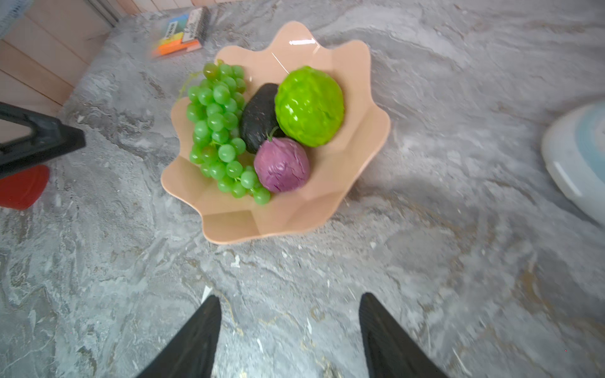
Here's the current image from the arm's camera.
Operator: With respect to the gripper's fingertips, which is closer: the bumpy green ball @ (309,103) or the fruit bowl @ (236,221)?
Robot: the fruit bowl
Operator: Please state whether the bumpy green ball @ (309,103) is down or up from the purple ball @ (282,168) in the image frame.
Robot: up
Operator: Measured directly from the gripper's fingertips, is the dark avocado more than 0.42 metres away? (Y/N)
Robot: N
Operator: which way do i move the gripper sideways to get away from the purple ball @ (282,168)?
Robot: right
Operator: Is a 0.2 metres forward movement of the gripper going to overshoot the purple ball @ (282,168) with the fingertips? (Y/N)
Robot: Y
